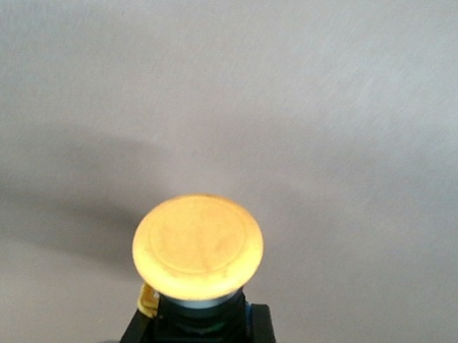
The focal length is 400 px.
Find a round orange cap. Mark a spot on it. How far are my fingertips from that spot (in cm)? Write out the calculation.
Where the fingertips would meet: pixel (203, 341), depth ≈ 16.4 cm
Round orange cap: pixel (198, 247), depth ≈ 11.0 cm
Ahead = object depth − fingertip depth = 11.0 − 16.4 = -5.4 cm
Right of the fingertips ≈ 0.2 cm
Down from the fingertips ≈ -4.7 cm
Straight-line distance = √(ahead² + right² + down²) = √((-5.4)² + 0.2² + (-4.7)²) = 7.2 cm
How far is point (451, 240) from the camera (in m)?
0.243
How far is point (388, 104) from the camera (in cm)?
21.3
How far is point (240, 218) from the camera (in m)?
0.118
